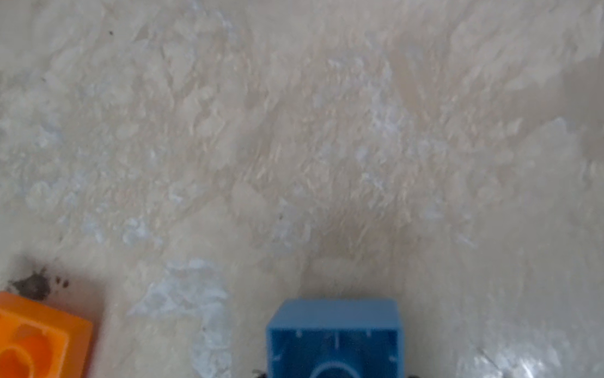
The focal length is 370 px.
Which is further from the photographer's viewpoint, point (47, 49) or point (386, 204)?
point (47, 49)

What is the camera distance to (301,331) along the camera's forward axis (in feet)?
0.288

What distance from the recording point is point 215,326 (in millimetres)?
118

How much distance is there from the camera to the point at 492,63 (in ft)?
0.342

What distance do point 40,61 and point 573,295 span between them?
7.10 inches

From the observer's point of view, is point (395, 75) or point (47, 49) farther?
point (47, 49)

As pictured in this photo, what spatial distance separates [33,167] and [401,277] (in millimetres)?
124

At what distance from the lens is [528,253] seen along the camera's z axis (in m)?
0.101

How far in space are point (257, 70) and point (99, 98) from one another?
5.3 centimetres

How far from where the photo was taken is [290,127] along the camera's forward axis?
0.115 meters

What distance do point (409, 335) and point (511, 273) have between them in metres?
0.035

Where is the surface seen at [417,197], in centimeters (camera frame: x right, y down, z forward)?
(3.5, 0.3, 10.8)

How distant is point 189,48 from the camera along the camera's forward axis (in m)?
0.121

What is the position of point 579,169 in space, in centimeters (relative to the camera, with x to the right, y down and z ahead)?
(8.1, -0.5, 9.9)

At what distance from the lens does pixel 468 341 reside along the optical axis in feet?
0.341

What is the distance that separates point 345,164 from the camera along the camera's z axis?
4.40 inches

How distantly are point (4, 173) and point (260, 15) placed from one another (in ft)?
0.322

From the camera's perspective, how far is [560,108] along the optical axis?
100mm

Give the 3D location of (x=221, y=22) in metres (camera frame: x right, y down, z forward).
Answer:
(-0.024, -0.048, 0.120)

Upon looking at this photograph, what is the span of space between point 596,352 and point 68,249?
0.544ft
